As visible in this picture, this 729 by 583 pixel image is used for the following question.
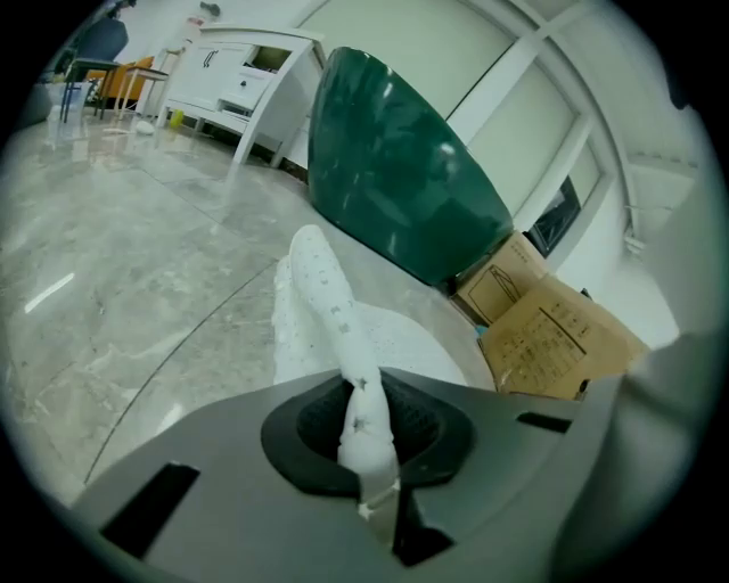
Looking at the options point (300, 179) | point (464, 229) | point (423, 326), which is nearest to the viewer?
point (423, 326)

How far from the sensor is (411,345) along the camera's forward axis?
1.227ft

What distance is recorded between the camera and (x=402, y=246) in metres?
0.722

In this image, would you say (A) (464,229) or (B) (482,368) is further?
(A) (464,229)

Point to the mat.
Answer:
(325,284)

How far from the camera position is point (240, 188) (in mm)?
458

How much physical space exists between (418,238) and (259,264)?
24.08 inches

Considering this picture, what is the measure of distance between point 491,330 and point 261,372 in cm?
87.6

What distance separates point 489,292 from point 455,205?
0.539m

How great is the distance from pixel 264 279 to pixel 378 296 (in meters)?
0.288

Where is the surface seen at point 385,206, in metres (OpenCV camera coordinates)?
(0.086, -0.311, 0.617)

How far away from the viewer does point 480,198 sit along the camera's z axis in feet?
1.811

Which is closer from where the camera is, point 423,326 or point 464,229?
point 423,326

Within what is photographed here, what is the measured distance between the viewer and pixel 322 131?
49.9cm

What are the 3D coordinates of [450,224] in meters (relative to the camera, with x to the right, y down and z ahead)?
(0.359, -0.259, 0.637)

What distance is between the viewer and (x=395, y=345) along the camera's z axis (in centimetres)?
33.9

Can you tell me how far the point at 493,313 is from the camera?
0.829 meters

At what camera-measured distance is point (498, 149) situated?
0.971 m
